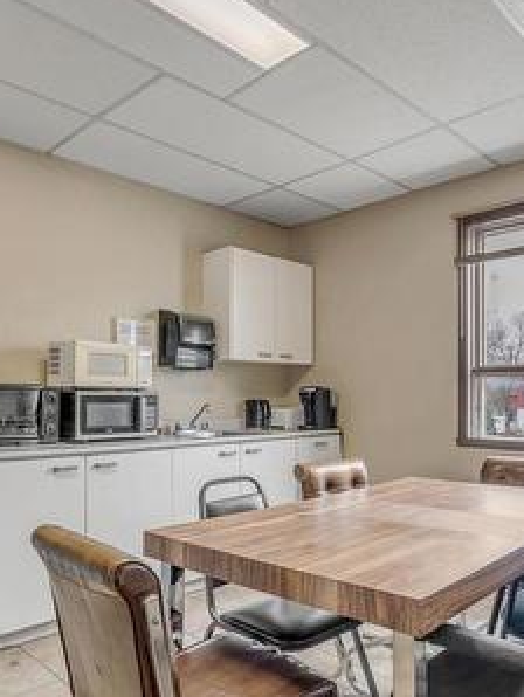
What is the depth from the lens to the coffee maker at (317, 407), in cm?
459.4
